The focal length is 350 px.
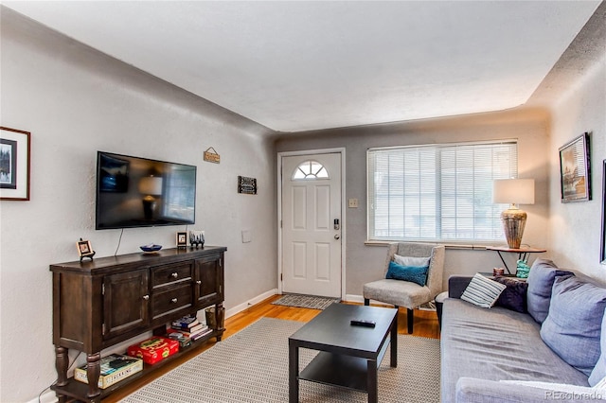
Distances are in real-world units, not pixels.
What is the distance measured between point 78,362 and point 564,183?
13.9ft

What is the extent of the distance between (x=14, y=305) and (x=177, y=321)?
1.30 m

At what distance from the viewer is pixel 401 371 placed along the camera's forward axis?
2.64m

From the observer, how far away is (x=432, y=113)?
145 inches

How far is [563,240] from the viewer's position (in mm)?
3254

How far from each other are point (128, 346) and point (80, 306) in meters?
0.77

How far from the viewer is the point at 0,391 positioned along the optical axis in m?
2.01

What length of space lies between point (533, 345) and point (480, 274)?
1133 mm

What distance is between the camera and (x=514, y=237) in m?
3.58

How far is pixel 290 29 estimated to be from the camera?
1.94 metres

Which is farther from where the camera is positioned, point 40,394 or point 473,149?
point 473,149

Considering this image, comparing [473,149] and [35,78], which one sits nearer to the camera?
[35,78]

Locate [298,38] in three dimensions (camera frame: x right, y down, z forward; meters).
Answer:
(-0.03, -0.96, 2.04)

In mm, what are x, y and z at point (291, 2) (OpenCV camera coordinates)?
(-57, -964, 1675)

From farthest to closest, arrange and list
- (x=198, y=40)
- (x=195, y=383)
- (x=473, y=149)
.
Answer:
1. (x=473, y=149)
2. (x=195, y=383)
3. (x=198, y=40)

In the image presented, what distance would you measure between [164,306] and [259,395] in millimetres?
1000

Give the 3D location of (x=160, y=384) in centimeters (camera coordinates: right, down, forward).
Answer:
(-102, 132, 249)

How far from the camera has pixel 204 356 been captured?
296 centimetres

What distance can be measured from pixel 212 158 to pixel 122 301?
1.90 metres

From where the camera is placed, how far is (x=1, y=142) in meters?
2.01

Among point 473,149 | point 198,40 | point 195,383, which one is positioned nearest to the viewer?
point 198,40

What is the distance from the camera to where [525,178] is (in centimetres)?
389

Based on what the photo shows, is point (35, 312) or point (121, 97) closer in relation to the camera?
point (35, 312)
